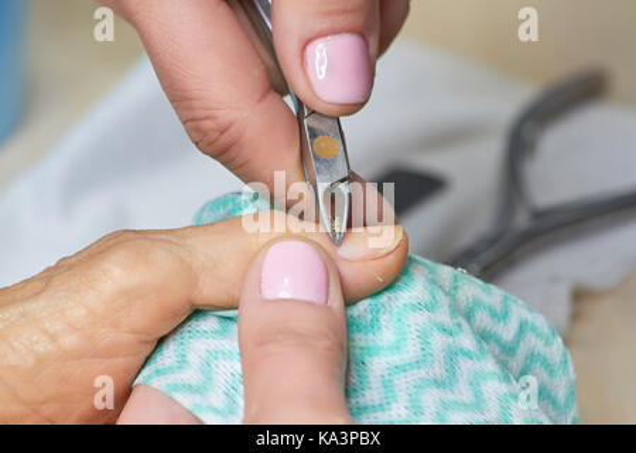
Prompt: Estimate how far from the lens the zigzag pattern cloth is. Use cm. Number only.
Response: 27.6

